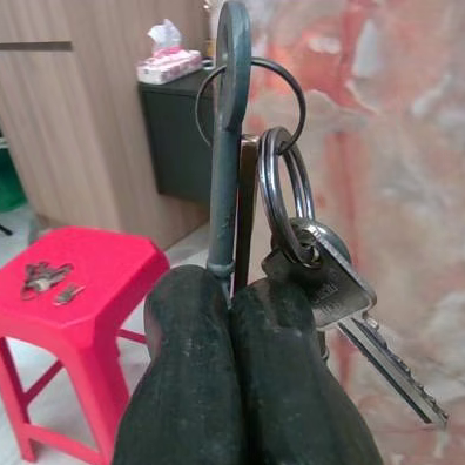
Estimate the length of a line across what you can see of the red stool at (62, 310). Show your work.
True span ≈ 50.9 cm
Edges: (21, 453), (87, 229)
Span in pixels = √((87 − 21)² + (453 − 229)²) = 234 px
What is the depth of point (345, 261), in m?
0.10
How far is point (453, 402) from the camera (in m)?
0.42
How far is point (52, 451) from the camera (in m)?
1.07
